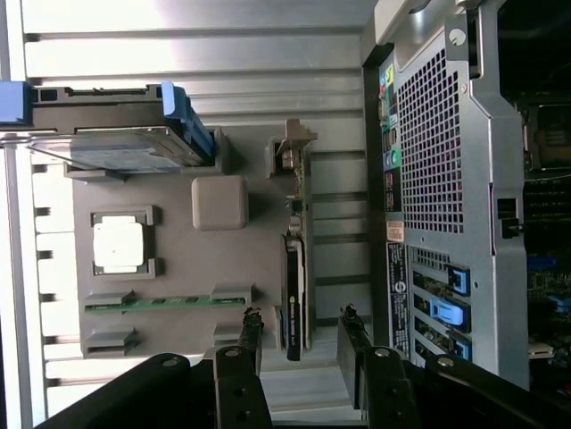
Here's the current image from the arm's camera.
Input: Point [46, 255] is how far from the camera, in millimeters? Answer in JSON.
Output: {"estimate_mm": 324}
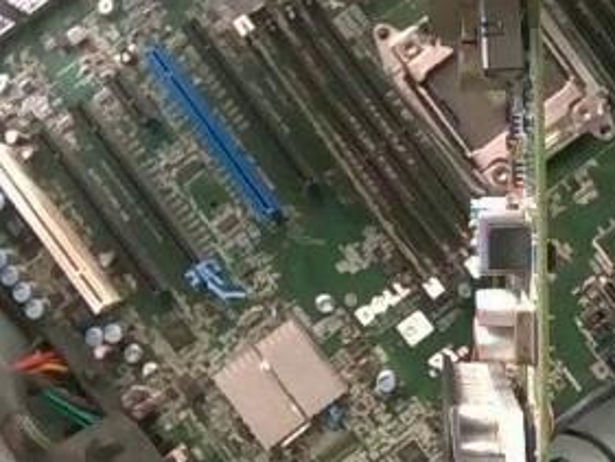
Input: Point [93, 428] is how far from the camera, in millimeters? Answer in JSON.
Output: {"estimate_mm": 346}
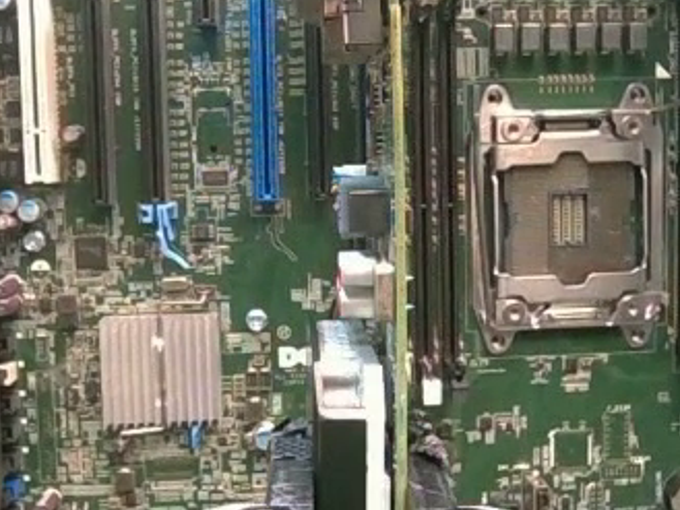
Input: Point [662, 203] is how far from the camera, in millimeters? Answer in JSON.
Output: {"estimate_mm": 319}
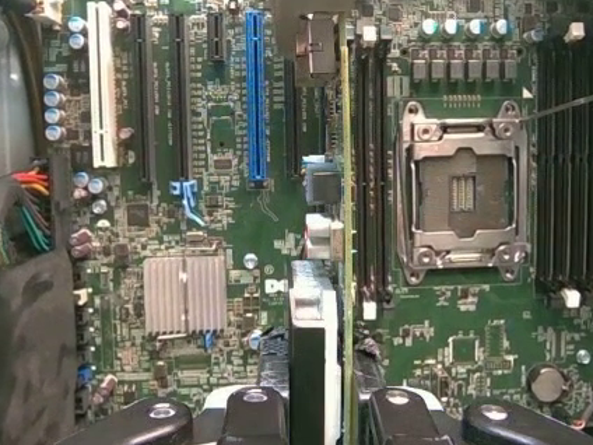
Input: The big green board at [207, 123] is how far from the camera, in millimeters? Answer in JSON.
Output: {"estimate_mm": 301}
